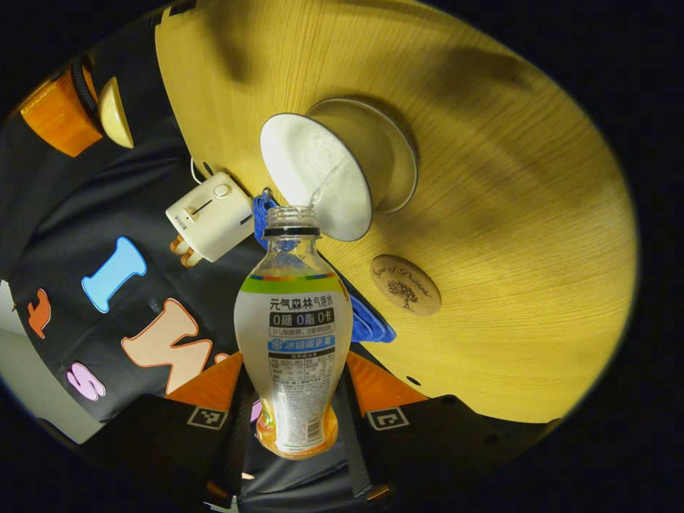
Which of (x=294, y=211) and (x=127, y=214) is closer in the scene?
(x=294, y=211)

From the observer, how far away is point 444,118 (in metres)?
0.08

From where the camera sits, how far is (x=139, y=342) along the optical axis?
1.558 feet

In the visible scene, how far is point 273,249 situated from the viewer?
103 millimetres

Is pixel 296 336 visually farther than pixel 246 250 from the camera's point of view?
No

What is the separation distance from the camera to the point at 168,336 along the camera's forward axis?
517 millimetres

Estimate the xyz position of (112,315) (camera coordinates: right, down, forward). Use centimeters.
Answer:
(-76.6, 23.5, 45.5)

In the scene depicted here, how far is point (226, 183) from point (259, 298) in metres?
0.39

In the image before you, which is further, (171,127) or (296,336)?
(171,127)

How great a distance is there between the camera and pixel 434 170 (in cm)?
10.9

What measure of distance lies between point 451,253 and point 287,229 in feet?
0.36

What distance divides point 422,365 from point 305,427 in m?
0.38

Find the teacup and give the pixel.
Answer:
(333,172)

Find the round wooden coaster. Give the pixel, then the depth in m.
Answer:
[406,286], 0.212 m

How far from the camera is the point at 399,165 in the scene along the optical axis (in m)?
0.11

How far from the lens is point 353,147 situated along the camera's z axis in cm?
8.1

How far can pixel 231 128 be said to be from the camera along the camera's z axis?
24.0 centimetres

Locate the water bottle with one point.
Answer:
[292,343]

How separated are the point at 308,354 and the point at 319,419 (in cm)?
5.8

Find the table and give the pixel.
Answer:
(518, 235)

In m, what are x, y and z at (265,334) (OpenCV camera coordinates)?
(-0.031, 0.037, 0.086)
